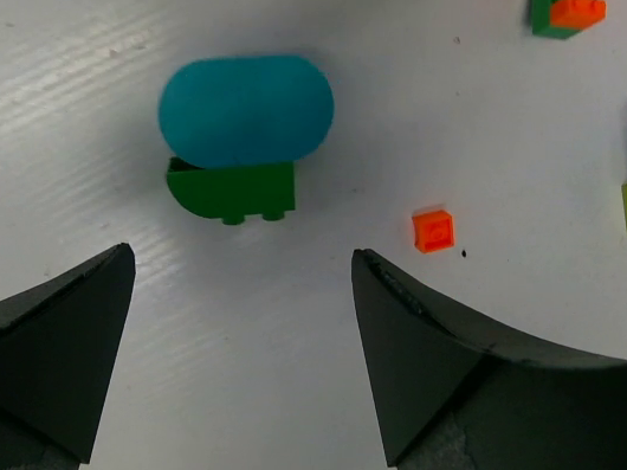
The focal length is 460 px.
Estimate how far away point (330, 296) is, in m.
0.23
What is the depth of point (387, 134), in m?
0.21
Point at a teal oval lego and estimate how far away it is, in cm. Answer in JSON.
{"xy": [231, 111], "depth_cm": 16.3}
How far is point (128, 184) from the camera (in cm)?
19.8
